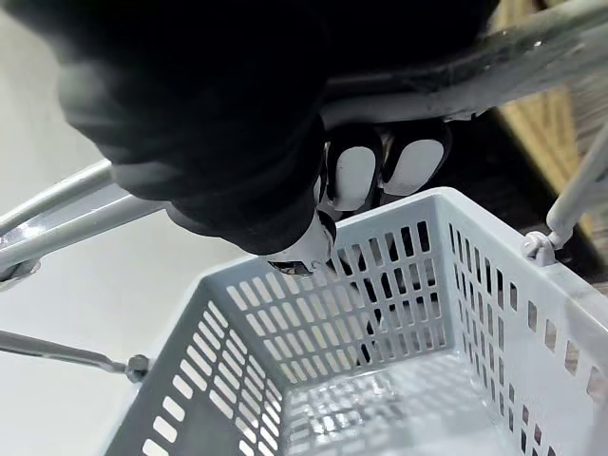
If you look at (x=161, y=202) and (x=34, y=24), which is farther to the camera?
(x=161, y=202)

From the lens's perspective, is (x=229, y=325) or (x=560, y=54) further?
(x=229, y=325)

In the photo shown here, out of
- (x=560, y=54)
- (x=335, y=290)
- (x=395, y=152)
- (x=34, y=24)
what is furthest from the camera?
(x=335, y=290)

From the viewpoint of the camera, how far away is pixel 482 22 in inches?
2.57

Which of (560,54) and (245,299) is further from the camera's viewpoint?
(245,299)

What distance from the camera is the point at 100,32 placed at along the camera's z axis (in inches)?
1.42

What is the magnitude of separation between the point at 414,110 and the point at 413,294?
26.2 cm

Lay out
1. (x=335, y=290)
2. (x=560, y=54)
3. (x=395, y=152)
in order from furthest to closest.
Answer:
(x=335, y=290)
(x=395, y=152)
(x=560, y=54)

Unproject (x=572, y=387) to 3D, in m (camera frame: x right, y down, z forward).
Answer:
(0.137, 0.074, 0.138)

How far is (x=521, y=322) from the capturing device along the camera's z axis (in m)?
0.180

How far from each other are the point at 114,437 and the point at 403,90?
23.1cm

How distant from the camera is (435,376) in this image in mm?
310

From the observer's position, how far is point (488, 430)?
0.810 ft

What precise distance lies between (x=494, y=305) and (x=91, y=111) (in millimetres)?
256

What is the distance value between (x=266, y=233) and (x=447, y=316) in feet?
0.970

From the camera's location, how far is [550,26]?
62mm

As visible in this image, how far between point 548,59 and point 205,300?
0.986ft

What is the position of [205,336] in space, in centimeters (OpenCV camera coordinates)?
(-9.0, 9.9, 28.7)

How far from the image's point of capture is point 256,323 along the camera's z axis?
0.362 m

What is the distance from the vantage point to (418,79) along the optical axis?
7.3cm

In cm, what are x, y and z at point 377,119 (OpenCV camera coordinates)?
(2.4, -3.5, 8.5)

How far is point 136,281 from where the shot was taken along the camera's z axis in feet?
2.451

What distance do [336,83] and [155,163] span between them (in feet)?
0.159
